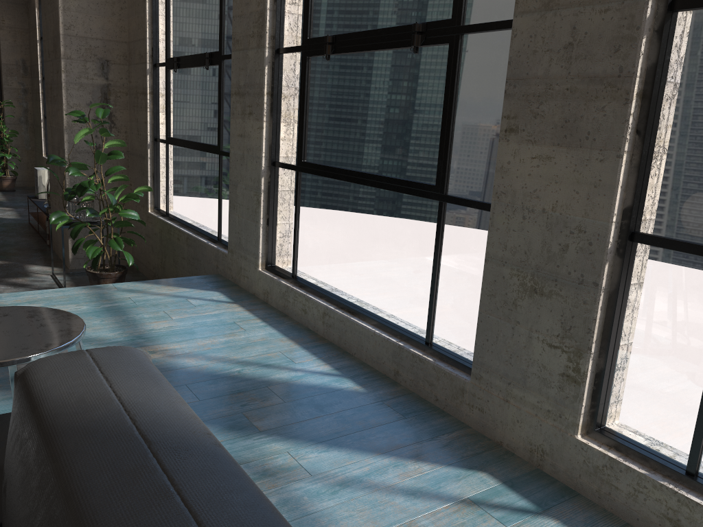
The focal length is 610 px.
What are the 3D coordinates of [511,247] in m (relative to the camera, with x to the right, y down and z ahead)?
(0.54, -0.05, 2.05)

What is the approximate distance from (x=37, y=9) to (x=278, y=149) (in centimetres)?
843

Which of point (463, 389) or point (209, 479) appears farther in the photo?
point (463, 389)

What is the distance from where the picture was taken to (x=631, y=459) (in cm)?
179

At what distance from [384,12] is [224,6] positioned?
1762 millimetres

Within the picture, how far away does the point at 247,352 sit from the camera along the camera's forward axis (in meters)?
2.84

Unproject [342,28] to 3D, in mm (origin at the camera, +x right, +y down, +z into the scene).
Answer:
(-44, -1115, 2886)

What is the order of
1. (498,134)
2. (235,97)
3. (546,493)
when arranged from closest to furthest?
(546,493) < (498,134) < (235,97)

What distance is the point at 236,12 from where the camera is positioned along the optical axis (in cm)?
365

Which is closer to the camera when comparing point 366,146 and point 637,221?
point 637,221

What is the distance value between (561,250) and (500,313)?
342 mm

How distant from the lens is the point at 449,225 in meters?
2.39

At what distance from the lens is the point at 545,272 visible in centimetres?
194

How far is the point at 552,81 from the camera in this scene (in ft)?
6.11

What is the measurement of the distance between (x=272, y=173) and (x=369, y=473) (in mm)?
2079

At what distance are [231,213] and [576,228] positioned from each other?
2.58 meters

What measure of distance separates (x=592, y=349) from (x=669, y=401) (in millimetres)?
245

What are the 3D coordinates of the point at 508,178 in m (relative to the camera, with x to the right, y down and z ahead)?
(0.52, -0.29, 2.03)

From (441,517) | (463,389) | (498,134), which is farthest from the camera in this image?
(463,389)

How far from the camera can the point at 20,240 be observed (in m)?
6.78

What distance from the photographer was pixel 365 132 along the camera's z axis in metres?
2.79

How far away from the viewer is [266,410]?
90.2 inches

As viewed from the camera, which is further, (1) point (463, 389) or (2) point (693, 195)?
(1) point (463, 389)
